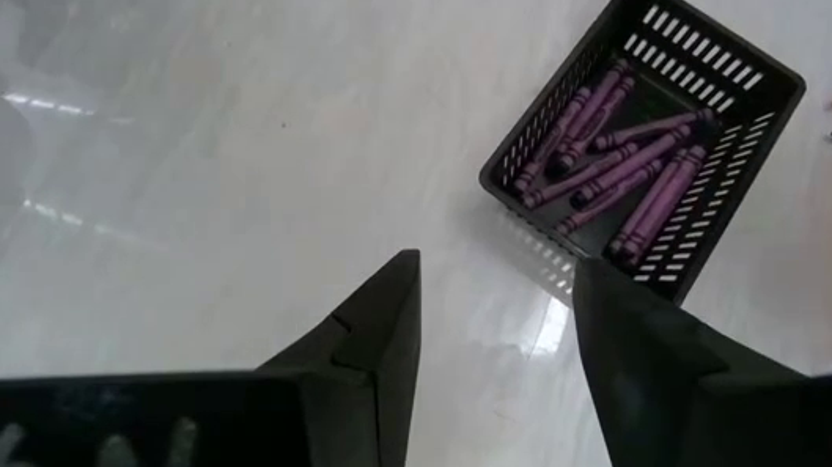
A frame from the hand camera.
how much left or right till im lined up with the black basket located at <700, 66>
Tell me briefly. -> 13.9 cm right, approximately.
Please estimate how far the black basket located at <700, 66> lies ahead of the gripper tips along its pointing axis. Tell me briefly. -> 21.4 cm forward.
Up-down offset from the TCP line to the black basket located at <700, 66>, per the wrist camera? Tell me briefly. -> Moving 2.0 cm up aligns it.
